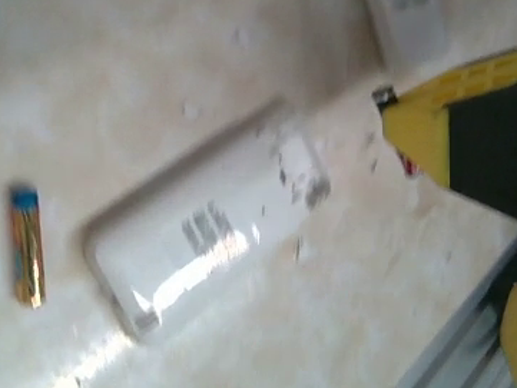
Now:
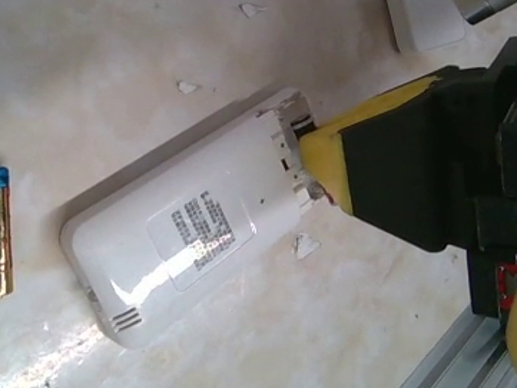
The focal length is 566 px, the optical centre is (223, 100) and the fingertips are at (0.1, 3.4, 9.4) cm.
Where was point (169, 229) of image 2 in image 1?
[180, 239]
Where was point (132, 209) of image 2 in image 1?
[147, 222]
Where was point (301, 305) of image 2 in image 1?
[304, 305]
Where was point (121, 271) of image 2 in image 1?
[139, 278]
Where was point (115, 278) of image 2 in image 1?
[134, 285]
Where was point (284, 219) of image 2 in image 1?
[284, 227]
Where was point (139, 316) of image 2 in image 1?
[158, 319]
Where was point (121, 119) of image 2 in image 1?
[133, 143]
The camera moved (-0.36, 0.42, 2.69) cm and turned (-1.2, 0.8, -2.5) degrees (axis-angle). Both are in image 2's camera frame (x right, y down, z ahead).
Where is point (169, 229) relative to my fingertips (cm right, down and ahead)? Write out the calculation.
Match in image 1: (180, 239)
Lens distortion: small
Without the rotation = (180, 239) rotated by (1.2, -0.8, 2.5) degrees = (167, 224)
Parallax in y = 224 - 229 = -5 px, too small to triangulate
Depth ≈ 21.1 cm
Right of the camera = (x - centre x) × depth / focal length = (169 - 223) × 21.1 / 566 = -2.0 cm
Down from the camera = (y - centre y) × depth / focal length = (229 - 100) × 21.1 / 566 = 4.8 cm
Offset = (right, down, depth) - fingertips = (-2.0, 4.8, 21.1) - (0.1, 3.4, 9.4) = (-2.1, 1.4, 11.7) cm
Would the fingertips close on that exact spot? no
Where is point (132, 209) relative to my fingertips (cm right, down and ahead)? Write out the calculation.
Match in image 1: (147, 222)
Lens distortion: small
Without the rotation = (147, 222) rotated by (1.2, -0.8, 2.5) degrees = (134, 206)
Parallax in y = 206 - 209 = -3 px, too small to triangulate
Depth ≈ 20.5 cm
Right of the camera = (x - centre x) × depth / focal length = (132 - 223) × 20.5 / 566 = -3.3 cm
Down from the camera = (y - centre y) × depth / focal length = (209 - 100) × 20.5 / 566 = 3.9 cm
Offset = (right, down, depth) - fingertips = (-3.3, 3.9, 20.5) - (0.1, 3.4, 9.4) = (-3.4, 0.5, 11.1) cm
Would the fingertips close on that exact spot? no
